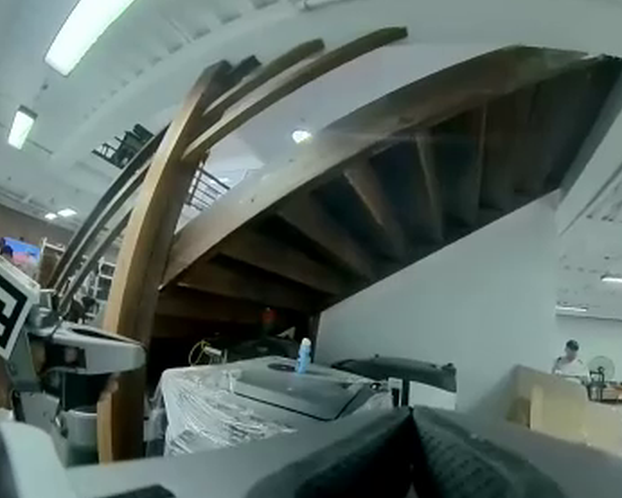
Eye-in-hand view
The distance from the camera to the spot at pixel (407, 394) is 45.5 inches.
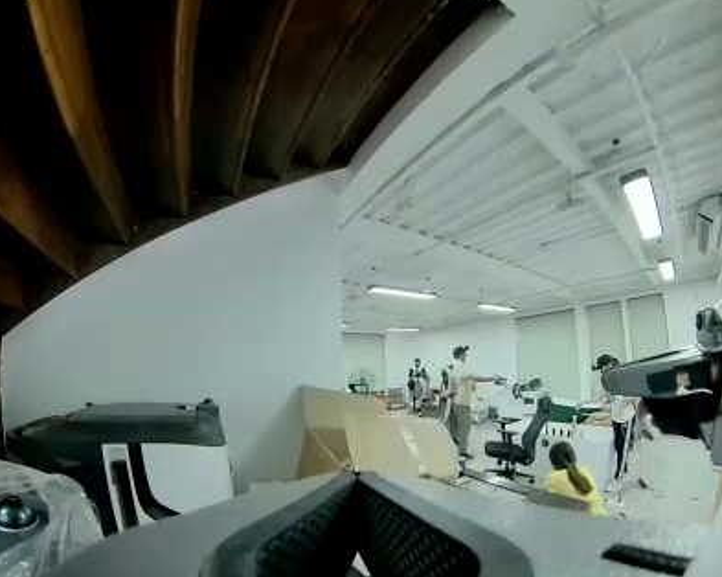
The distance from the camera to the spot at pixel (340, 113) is 47.3 inches.
